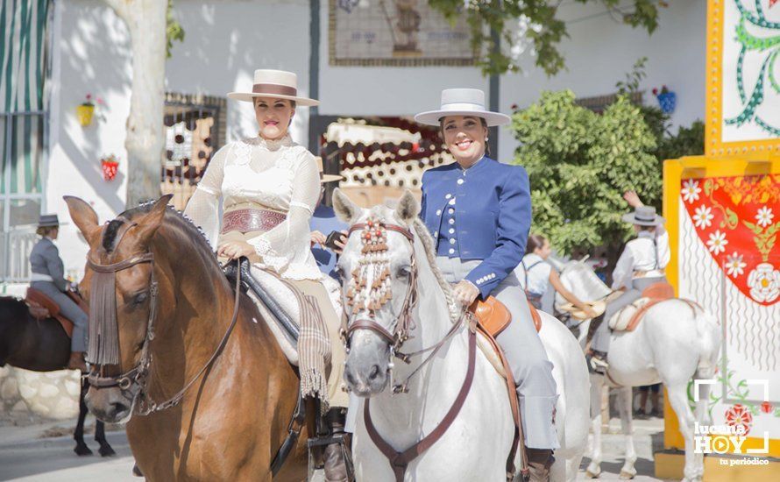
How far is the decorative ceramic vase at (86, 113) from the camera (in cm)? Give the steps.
Edge pixels: (85, 103), (85, 127)
True span ≈ 33.9 cm
Span in the image = 127 − 103 = 24 px
Focal length ≈ 980 px
Depth = focal length × true span ÷ span in the image = 980 × 33.9 ÷ 24 = 1384.2 cm
